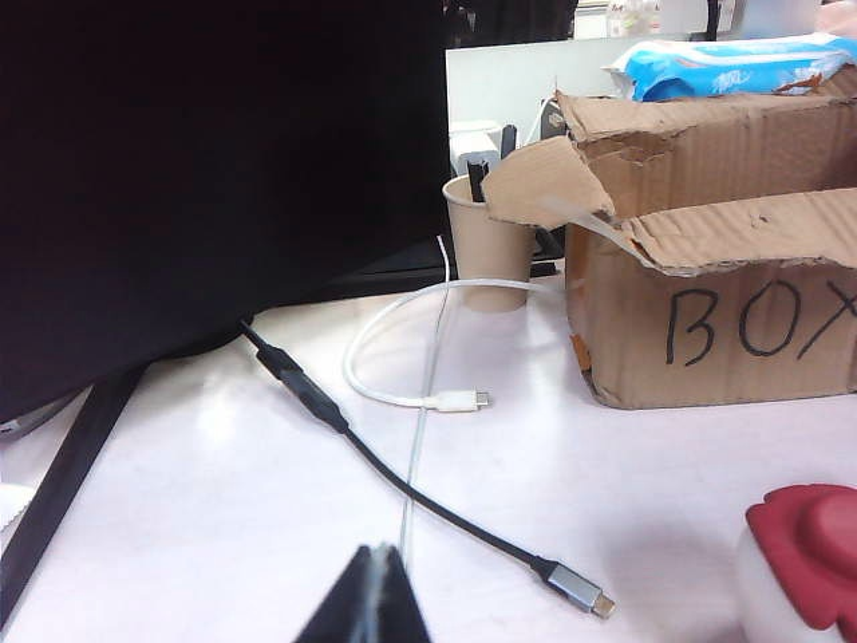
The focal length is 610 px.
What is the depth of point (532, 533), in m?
0.293
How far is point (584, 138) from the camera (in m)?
0.376
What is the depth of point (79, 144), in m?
0.288
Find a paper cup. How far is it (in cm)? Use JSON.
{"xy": [492, 248], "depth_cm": 44.8}
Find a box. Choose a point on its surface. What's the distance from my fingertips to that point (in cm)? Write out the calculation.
Where the fingertips would meet: at (380, 566), depth: about 9.5 cm
Box: at (710, 208), depth: about 28.1 cm
Forward = object depth - fingertip depth = 28.1 - 9.5 = 18.6 cm
Right of the fingertips: about 13.4 cm
Down from the fingertips: about -9.1 cm
Total distance = sqrt(forward^2 + right^2 + down^2) = sqrt(18.6^2 + 13.4^2 + (-9.1)^2) = 24.7 cm
